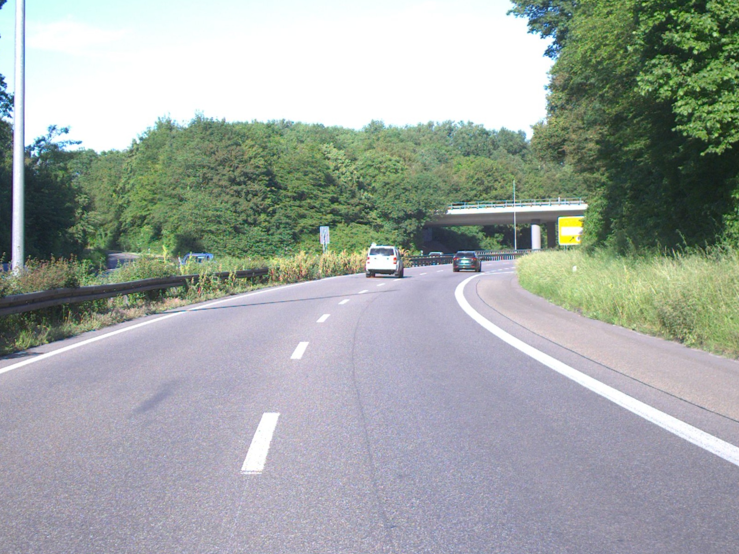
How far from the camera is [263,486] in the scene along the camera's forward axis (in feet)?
34.1

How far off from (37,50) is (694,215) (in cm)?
2590

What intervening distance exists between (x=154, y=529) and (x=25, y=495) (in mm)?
1492

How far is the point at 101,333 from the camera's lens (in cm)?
2818

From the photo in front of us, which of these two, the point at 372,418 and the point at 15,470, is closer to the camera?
the point at 15,470

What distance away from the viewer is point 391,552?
26.9ft

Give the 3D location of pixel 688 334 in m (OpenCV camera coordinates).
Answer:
(5.77, 1.03, 28.80)

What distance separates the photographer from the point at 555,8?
196 feet

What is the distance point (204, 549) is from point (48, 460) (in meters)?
3.64

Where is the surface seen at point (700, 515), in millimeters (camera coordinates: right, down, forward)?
(1974, 1414, 9497)

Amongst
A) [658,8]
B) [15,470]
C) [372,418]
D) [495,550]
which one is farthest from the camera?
[658,8]

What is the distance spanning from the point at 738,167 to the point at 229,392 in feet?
98.1

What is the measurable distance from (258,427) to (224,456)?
6.75 ft

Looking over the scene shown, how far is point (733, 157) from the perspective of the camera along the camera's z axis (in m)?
44.1

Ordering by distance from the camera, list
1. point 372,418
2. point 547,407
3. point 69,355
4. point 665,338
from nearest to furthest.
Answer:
point 372,418
point 547,407
point 69,355
point 665,338

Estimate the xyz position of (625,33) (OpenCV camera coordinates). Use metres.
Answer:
(6.69, -6.34, 41.61)

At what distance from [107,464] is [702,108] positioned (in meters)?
27.9

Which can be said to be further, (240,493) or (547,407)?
(547,407)

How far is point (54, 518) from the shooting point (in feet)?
29.9

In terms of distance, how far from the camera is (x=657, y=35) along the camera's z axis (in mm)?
37179

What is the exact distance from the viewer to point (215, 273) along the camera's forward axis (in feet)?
158

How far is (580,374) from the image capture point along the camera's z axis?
20.6 metres
